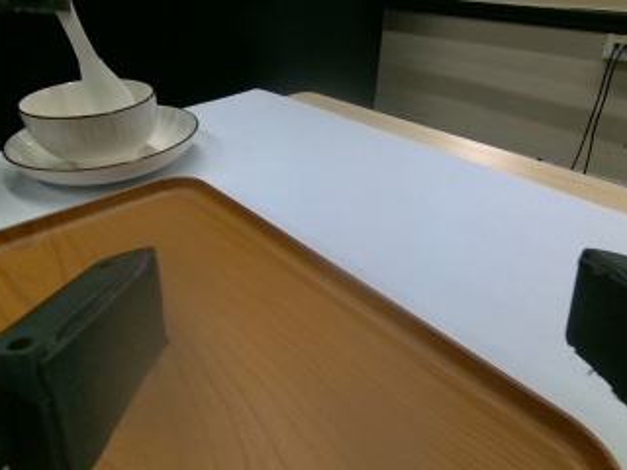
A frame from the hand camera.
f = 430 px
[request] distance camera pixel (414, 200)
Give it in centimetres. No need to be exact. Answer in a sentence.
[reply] Measured from the camera, pixel (414, 200) is 37cm away.
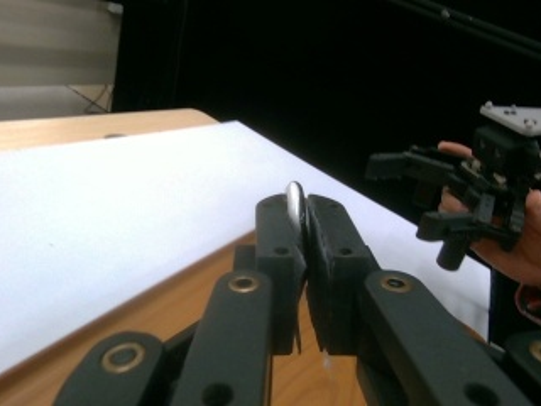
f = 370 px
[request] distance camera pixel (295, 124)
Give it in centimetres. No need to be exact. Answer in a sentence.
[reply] Measured from the camera, pixel (295, 124) is 131cm away.
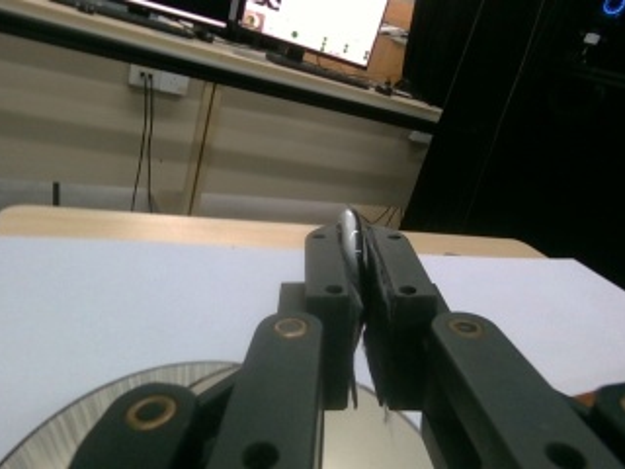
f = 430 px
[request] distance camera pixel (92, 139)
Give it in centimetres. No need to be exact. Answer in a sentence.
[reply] Measured from the camera, pixel (92, 139) is 126cm away.
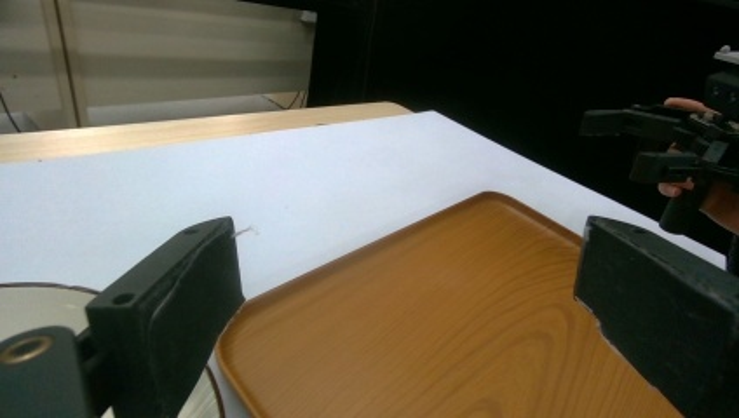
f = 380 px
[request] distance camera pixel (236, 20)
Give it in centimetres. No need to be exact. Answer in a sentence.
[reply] Measured from the camera, pixel (236, 20) is 149cm away.
